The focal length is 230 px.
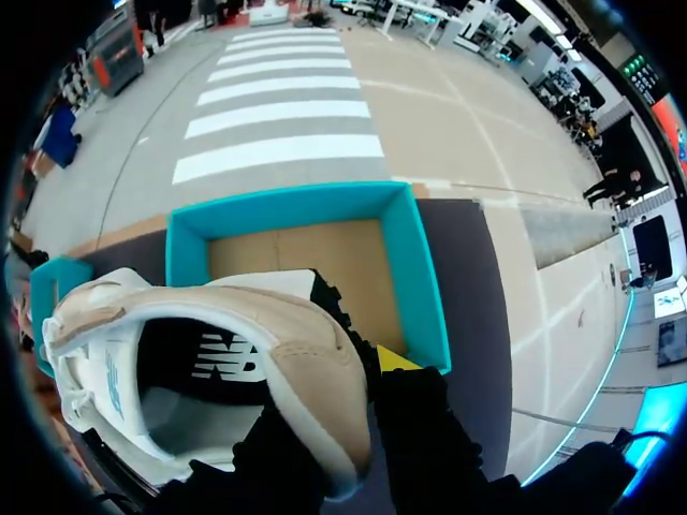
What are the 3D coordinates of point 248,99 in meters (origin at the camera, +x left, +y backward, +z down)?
(0.311, -0.458, -0.466)

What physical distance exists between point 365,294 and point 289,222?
19.3cm

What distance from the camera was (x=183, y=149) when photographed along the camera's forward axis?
0.389 meters

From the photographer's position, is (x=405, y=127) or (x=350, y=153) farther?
(x=405, y=127)

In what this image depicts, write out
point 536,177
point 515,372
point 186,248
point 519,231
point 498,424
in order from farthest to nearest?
point 536,177 → point 519,231 → point 515,372 → point 498,424 → point 186,248

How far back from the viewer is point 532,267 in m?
1.615

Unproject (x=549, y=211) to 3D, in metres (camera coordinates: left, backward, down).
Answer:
(-2.242, -1.910, -0.612)

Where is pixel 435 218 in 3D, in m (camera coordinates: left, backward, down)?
(-0.180, -0.502, -0.107)

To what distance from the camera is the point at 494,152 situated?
1832 millimetres

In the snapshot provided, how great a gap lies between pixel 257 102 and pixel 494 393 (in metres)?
1.014

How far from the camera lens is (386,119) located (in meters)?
1.572

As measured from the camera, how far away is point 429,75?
6.451 ft

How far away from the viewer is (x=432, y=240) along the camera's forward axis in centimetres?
48.6

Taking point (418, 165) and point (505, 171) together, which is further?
point (505, 171)

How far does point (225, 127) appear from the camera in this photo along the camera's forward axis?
42.6cm

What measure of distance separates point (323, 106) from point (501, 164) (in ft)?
6.973

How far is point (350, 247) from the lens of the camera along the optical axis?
17.01 inches

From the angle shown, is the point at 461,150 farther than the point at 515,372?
Yes

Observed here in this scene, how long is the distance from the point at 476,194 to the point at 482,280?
141.6 centimetres

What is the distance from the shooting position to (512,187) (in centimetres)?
177.7

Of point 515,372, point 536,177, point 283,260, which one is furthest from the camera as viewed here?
point 536,177

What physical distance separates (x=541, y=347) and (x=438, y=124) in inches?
89.77

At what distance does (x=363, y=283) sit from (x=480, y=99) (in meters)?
3.252
